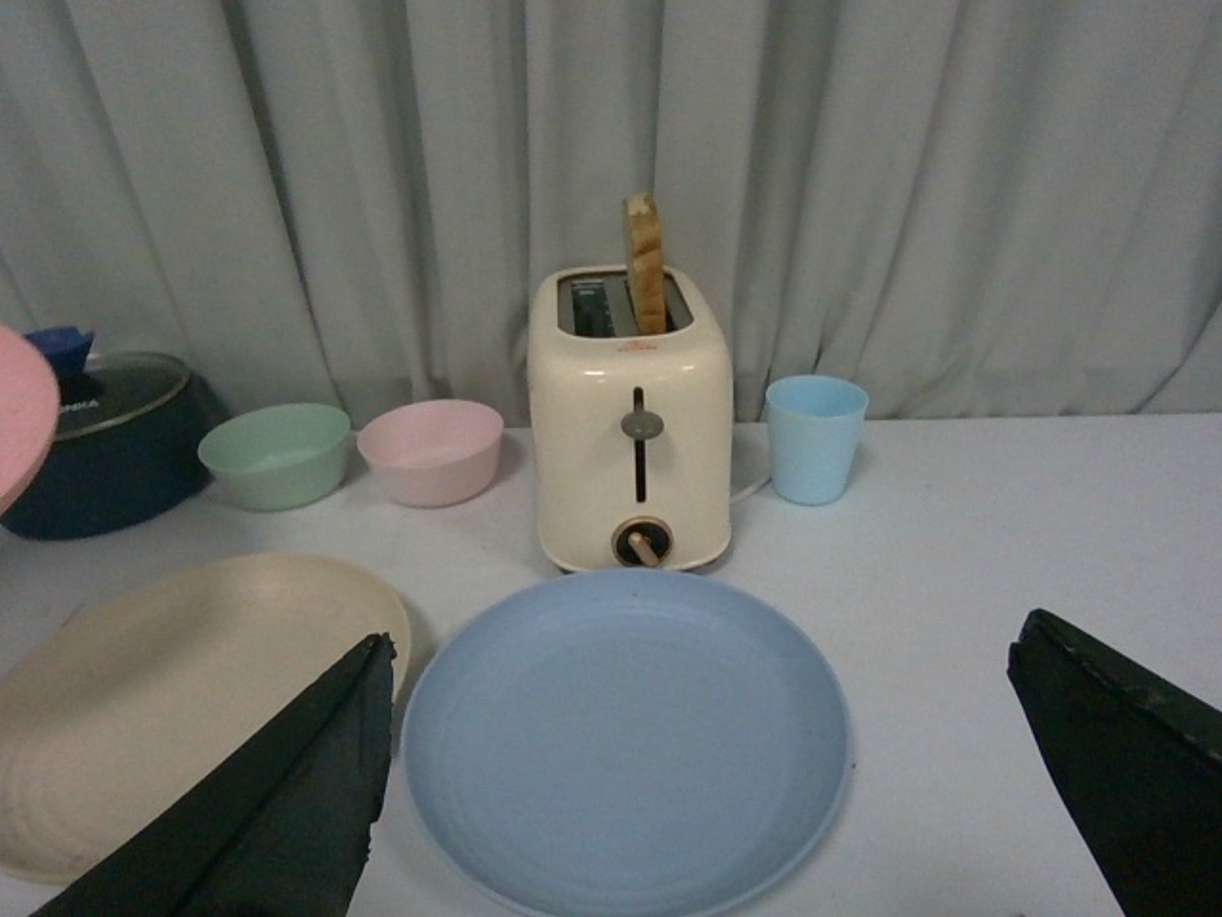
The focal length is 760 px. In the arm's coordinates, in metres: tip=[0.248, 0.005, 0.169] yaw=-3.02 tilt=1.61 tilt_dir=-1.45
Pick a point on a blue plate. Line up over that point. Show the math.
Blue plate: pixel (625, 740)
Where the gripper would land: below the picture
Offset right in the picture ≈ -0.011 m
Offset up in the picture ≈ 0.209 m
Picture right, in the arm's axes = (cos(yaw), sin(yaw)) = (cos(-3.02), sin(-3.02)) = (-0.993, -0.121)
Picture up, in the arm's axes = (-sin(yaw), cos(yaw)) = (0.121, -0.993)
Move = offset right * picture right + offset up * picture up = -0.011 * (-0.993, -0.121) + 0.209 * (0.121, -0.993) = (0.036, -0.206) m
Target = tip + move = (0.248, 0.005) + (0.036, -0.206) = (0.284, -0.201) m
Distance to move = sqrt(0.036^2 + (-0.206)^2) = 0.209 m
Lined up before the move (within 0.02 m)? 0.209 >= 0.02, so no
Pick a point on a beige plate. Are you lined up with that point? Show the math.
Beige plate: pixel (146, 692)
Where the gripper would land: below the picture
Offset right in the picture ≈ -0.287 m
Offset up in the picture ≈ 0.246 m
Picture right, in the arm's axes = (cos(yaw), sin(yaw)) = (cos(-3.02), sin(-3.02)) = (-0.993, -0.121)
Picture up, in the arm's axes = (-sin(yaw), cos(yaw)) = (0.121, -0.993)
Move = offset right * picture right + offset up * picture up = -0.287 * (-0.993, -0.121) + 0.246 * (0.121, -0.993) = (0.315, -0.210) m
Target = tip + move = (0.248, 0.005) + (0.315, -0.210) = (0.563, -0.205) m
Distance to move = sqrt(0.315^2 + (-0.210)^2) = 0.379 m
Lined up (within 0.02 m)? 0.379 >= 0.02, so no
